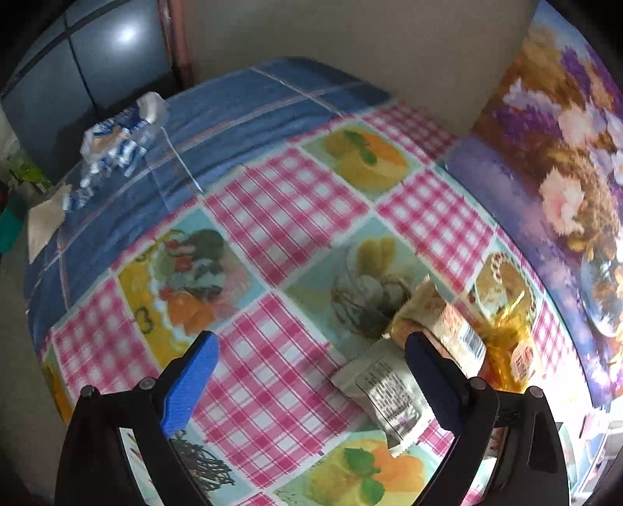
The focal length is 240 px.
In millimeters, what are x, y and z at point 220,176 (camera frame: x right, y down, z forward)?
(-98, -98, 233)

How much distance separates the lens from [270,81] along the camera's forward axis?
33.3 cm

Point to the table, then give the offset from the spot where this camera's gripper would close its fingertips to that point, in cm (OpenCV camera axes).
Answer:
(273,218), offset (-3.4, -8.0, 8.5)

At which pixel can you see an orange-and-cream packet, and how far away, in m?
[448,323], 0.148 m

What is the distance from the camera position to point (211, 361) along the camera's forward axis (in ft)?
0.322

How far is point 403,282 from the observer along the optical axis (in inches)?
7.88

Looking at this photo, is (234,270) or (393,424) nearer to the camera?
(393,424)

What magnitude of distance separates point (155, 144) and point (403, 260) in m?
0.354

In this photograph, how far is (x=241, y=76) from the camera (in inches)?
13.55

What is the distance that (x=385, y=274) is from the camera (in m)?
0.202

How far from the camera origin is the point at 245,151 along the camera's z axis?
25.0cm

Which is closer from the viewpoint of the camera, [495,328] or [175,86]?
[495,328]

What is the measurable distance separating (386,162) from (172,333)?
0.289 metres

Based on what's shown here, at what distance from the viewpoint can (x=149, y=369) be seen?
0.509 ft

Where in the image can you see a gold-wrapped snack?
[513, 351]

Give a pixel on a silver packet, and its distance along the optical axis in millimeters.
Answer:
(385, 393), 149 millimeters

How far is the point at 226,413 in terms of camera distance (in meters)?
0.150

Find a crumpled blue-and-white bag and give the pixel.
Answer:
(117, 140)

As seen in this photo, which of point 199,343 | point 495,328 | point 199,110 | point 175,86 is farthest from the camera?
point 175,86

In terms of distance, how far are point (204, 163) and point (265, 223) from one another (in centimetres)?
11.9

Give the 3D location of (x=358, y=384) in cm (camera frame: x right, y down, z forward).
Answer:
(3.5, 8.5, 15.7)

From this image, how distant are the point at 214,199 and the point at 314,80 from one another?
1.044 ft
